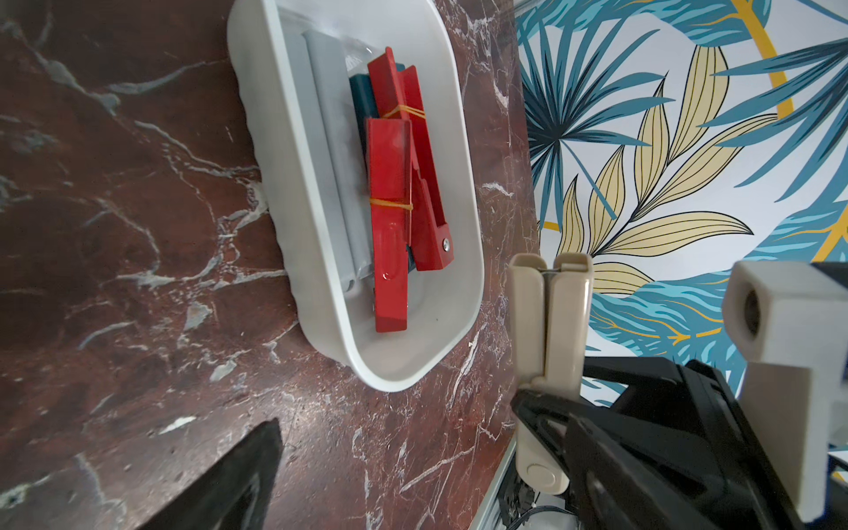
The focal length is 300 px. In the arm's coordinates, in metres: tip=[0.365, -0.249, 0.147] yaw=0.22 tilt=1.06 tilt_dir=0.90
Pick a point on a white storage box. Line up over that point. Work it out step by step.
White storage box: at (390, 359)
Where the gripper would land: (241, 375)
Gap right in the image ≈ 0.078 m
Gap up in the image ≈ 0.002 m
Image right, in the arm's axes = (cos(yaw), sin(yaw)) = (cos(0.22), sin(0.22)) = (0.976, 0.218)
Image up, in the arm's axes = (-sin(yaw), cos(yaw)) = (-0.218, 0.976)
Move = gap right * image right + gap up * image up = 0.078 * (0.976, 0.218) + 0.002 * (-0.218, 0.976) = (0.076, 0.019) m
New position = tip + move = (0.365, -0.249) + (0.076, 0.019) = (0.441, -0.230) m
Distance to move = sqrt(0.076^2 + 0.019^2) = 0.078 m
Lined up to begin with (within 0.02 m)? 0.078 >= 0.02, so no
